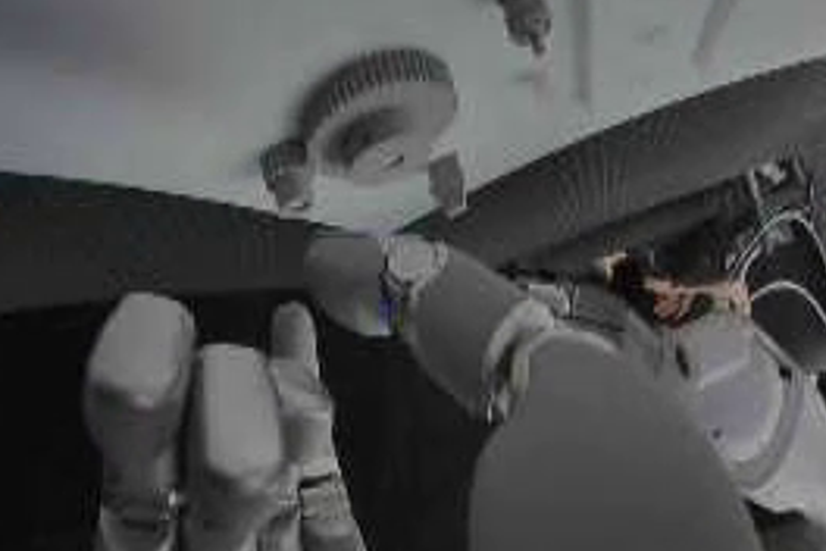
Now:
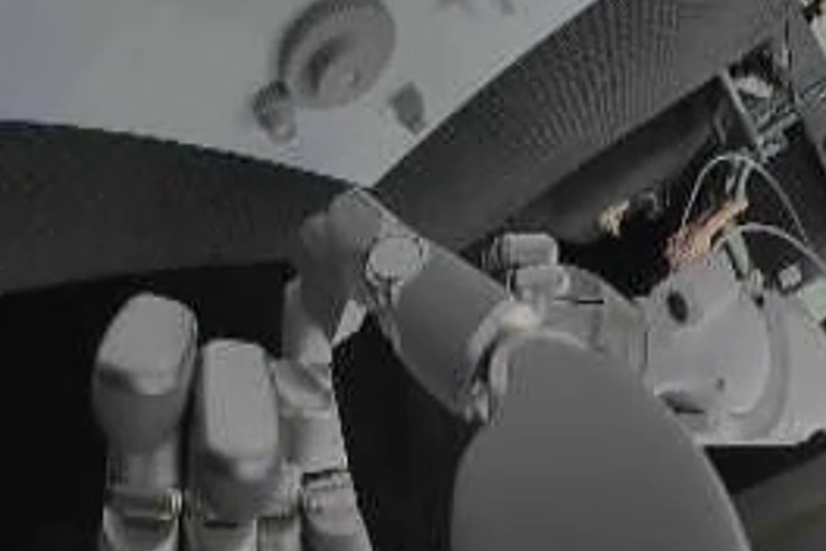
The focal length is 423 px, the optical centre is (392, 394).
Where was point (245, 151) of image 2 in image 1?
[243, 202]
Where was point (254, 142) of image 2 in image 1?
[256, 196]
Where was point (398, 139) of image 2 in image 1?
[423, 202]
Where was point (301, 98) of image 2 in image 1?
[324, 167]
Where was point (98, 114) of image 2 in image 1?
[53, 162]
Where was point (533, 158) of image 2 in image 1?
[552, 221]
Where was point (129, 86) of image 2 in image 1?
[96, 132]
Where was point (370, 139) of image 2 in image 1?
[392, 202]
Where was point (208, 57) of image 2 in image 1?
[207, 106]
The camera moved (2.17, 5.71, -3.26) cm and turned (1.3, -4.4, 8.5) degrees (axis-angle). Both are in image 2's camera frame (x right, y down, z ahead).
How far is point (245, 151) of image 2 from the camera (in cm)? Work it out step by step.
Match in image 1: (243, 202)
Lens distortion: too large to triangulate
Depth by eye ≈ 22.5 cm
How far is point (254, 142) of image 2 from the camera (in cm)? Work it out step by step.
Match in image 1: (256, 196)
Lens distortion: too large to triangulate
Depth by eye ≈ 22.2 cm
